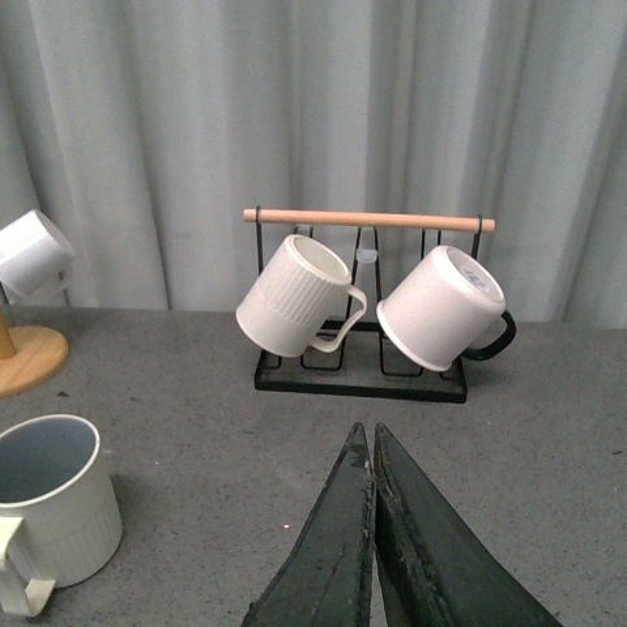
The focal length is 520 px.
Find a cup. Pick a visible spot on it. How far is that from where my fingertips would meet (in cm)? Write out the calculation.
Where the fingertips would meet: pixel (354, 436), depth: about 10.0 cm
Cup: pixel (69, 516), depth: about 33.2 cm
Forward = object depth - fingertip depth = 33.2 - 10.0 = 23.2 cm
Right of the fingertips: about -16.4 cm
Down from the fingertips: about 10.4 cm
Straight-line distance = sqrt(forward^2 + right^2 + down^2) = sqrt(23.2^2 + (-16.4)^2 + 10.4^2) = 30.3 cm
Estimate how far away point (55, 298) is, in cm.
71.7
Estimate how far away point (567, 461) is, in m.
0.47
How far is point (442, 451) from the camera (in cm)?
48.4
